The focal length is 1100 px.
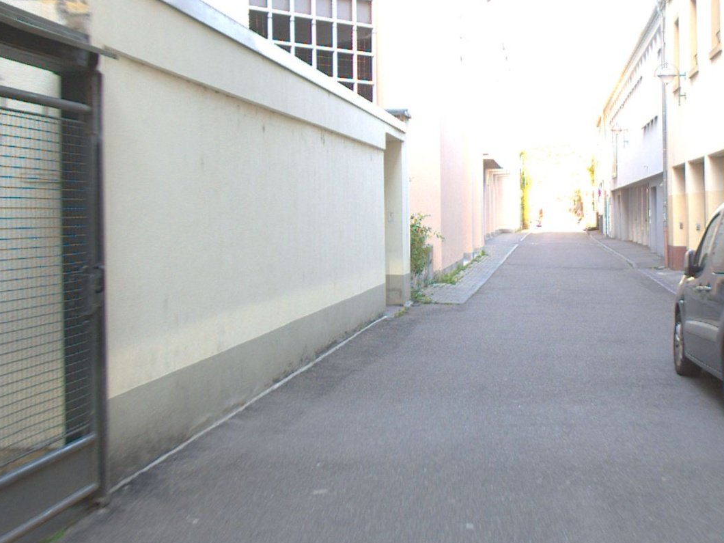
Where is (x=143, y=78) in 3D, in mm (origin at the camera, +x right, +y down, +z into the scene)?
(-1334, -1130, 6909)

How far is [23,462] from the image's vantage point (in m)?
6.21

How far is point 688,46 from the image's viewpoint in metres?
27.1

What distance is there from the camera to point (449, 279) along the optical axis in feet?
79.8

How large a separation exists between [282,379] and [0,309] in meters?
4.29

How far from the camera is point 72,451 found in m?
5.79

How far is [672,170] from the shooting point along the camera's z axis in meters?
31.2

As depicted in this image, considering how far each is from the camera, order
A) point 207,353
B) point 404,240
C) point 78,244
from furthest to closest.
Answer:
point 404,240 > point 207,353 > point 78,244

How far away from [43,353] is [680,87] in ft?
82.5

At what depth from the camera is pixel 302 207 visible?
11.2m

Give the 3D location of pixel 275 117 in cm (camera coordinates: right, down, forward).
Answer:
(-78, -135, 1015)

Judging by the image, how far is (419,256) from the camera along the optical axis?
19620 mm

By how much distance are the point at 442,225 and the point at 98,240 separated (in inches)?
739

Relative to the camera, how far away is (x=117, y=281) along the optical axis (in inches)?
257

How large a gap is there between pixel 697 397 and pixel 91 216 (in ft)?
18.4

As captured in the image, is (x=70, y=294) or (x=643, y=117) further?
(x=643, y=117)

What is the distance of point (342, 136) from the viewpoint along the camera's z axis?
13.3 m

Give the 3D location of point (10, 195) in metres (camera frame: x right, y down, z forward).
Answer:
(-1.90, -0.40, 6.25)

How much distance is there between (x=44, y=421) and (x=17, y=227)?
1008 millimetres

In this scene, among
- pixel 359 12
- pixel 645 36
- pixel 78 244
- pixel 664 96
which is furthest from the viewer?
pixel 645 36

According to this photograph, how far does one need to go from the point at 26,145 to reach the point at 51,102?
0.27 meters

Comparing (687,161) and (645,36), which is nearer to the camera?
(687,161)

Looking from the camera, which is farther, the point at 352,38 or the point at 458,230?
the point at 458,230
